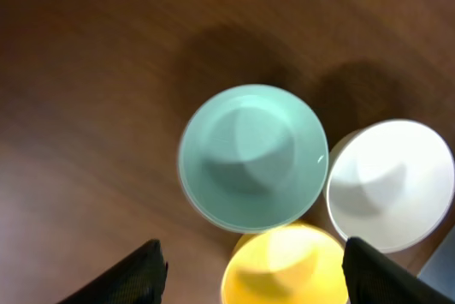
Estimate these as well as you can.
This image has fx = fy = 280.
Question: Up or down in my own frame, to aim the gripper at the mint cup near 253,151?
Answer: Down.

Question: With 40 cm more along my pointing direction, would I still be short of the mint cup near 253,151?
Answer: No.

